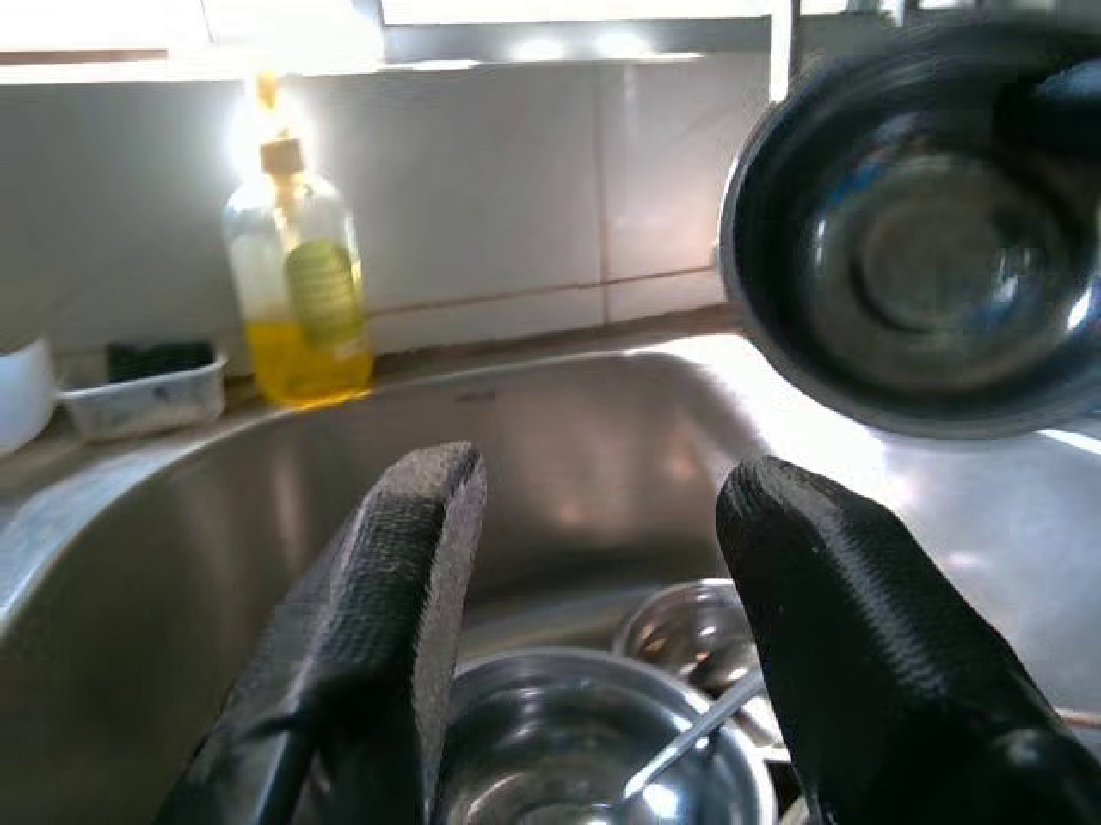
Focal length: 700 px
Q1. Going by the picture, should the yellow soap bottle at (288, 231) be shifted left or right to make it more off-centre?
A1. left

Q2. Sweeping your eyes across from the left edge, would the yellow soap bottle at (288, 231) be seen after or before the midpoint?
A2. before

